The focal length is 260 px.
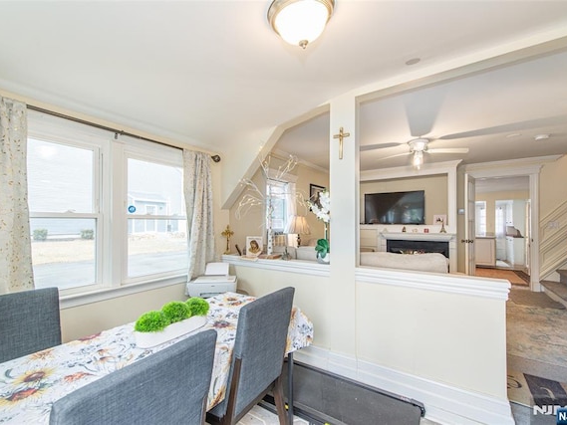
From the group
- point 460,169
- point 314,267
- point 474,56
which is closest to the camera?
point 474,56

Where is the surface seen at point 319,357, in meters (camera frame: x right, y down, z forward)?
(0.30, 1.26, 2.29)

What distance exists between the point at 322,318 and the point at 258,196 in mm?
1915

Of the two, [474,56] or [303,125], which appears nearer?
[474,56]

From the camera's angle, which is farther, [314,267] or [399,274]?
[314,267]

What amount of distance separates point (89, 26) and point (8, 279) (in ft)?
5.26

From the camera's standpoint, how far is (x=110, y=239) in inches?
89.9

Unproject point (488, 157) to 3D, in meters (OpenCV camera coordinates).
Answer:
(3.61, -0.97, 4.77)

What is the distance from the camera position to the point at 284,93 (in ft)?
6.87

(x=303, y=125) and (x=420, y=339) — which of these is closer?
(x=420, y=339)

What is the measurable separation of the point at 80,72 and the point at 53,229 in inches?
46.5

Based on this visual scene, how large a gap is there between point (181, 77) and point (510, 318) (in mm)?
4608

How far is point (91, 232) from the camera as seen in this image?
220 cm

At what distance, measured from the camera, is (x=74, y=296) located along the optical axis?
78.3 inches

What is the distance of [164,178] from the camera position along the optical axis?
2.79m

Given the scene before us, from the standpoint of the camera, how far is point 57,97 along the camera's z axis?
1898 mm

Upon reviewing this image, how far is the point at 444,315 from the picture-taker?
6.05ft

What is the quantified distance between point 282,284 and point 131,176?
1794 millimetres

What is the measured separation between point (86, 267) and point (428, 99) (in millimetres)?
3330

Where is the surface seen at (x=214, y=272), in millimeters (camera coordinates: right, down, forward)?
(-748, 642, 2810)

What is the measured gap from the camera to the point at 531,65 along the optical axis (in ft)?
6.25

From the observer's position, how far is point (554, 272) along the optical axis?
4725 millimetres

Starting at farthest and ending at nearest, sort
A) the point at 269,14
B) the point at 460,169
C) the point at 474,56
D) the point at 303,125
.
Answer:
1. the point at 460,169
2. the point at 303,125
3. the point at 474,56
4. the point at 269,14
